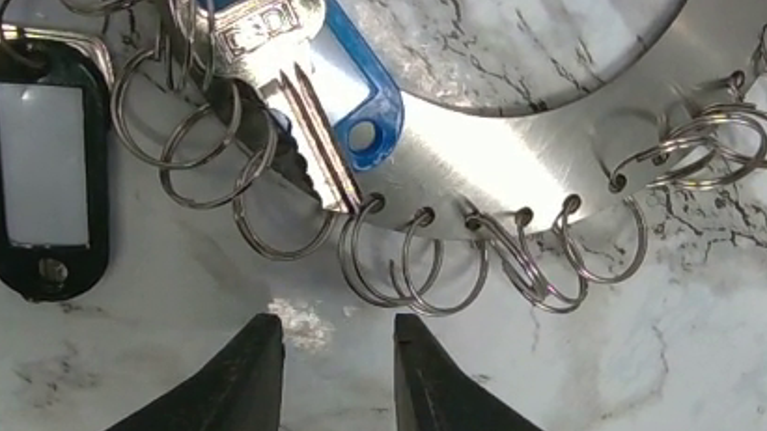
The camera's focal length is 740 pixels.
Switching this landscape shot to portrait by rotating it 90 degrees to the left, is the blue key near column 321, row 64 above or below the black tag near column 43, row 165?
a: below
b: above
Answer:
b
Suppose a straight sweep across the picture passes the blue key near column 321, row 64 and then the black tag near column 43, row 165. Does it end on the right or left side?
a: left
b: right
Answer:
a
